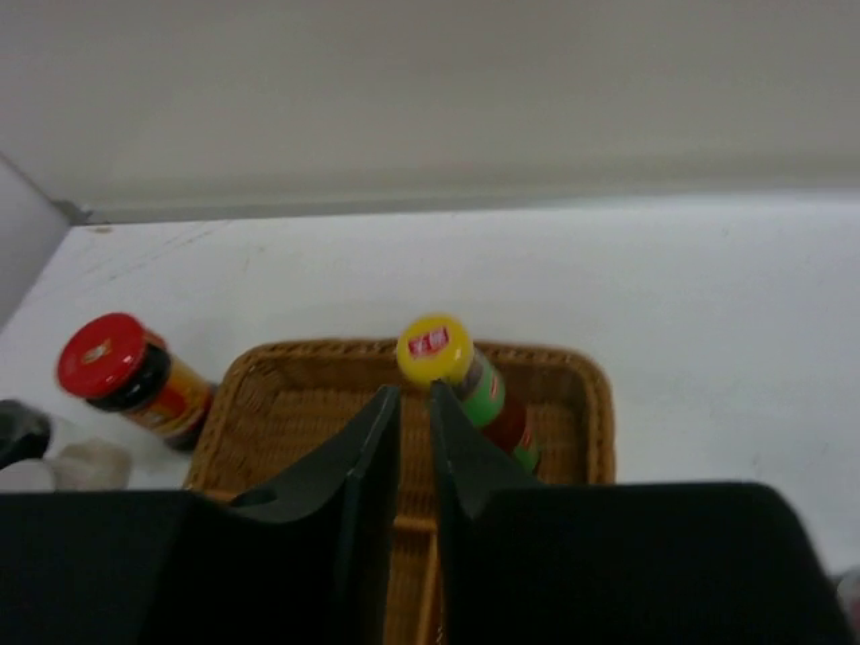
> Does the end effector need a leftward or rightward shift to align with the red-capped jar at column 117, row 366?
left
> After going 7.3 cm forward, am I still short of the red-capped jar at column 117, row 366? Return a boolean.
true
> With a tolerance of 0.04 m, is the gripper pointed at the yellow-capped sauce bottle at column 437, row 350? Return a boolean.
false
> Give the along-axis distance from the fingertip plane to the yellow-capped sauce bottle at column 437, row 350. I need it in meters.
0.057 m
